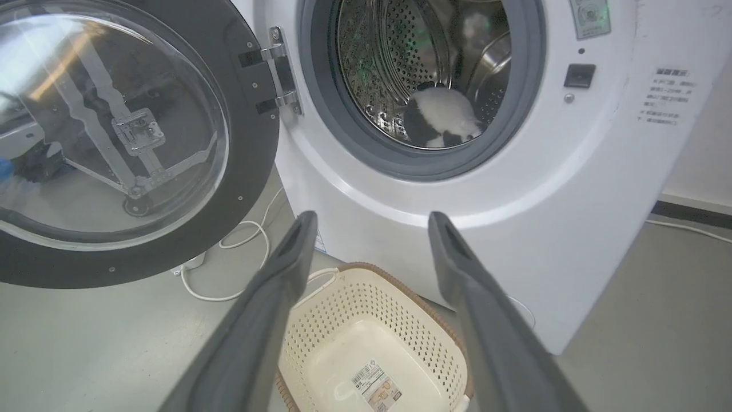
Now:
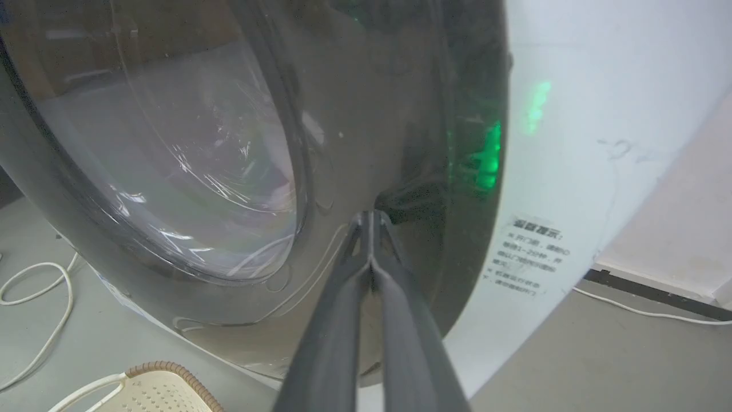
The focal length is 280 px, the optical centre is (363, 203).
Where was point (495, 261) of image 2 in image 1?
[646, 103]
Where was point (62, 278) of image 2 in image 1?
[258, 231]
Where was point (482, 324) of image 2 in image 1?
[637, 163]
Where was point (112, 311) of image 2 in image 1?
hidden
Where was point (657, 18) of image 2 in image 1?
out of view
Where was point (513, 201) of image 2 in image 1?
[654, 56]
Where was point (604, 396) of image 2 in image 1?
out of view
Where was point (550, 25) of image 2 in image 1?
out of view
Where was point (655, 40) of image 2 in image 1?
out of view
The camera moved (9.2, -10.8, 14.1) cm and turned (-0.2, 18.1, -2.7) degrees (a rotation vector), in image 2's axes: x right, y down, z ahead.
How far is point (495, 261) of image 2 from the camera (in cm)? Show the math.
Same point in image 1: (646, 103)
Lens distortion: too large to triangulate
Depth ~ 15.1 cm
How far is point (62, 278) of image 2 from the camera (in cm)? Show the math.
Same point in image 1: (258, 231)
Lens distortion: too large to triangulate
Depth ~ 60.9 cm
